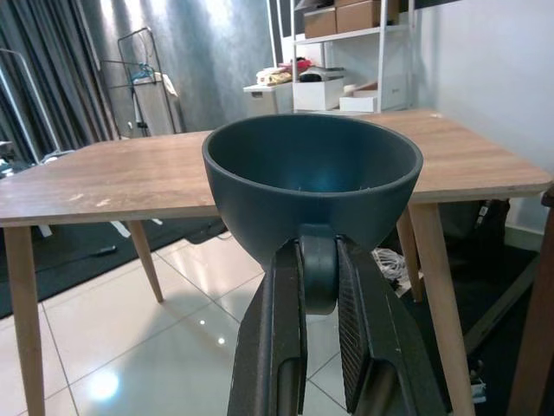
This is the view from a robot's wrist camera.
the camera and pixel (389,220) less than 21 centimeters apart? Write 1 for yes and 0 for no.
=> 1
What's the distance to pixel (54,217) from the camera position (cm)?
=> It's roughly 59.3 centimeters from the lens.
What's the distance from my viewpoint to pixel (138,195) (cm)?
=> 60.4 centimeters from the camera.
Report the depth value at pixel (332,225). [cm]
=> 11.5 centimeters from the camera.
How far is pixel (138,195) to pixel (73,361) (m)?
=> I get 0.930 meters.
